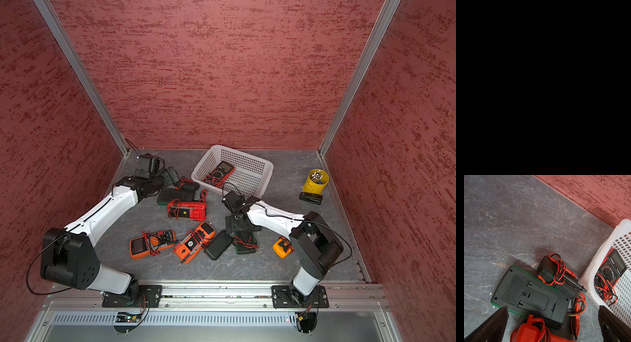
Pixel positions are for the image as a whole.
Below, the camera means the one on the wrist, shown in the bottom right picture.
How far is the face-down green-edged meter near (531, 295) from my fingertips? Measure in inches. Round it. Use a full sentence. Measured at the fingertips, my distance to the face-down green-edged meter near (531, 295) is 5 in.
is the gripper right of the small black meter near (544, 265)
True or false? true
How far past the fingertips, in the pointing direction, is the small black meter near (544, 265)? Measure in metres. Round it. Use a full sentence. Projected onto the approach axis, the distance from the fingertips to the small black meter near (544, 265) comes to 0.12 m.
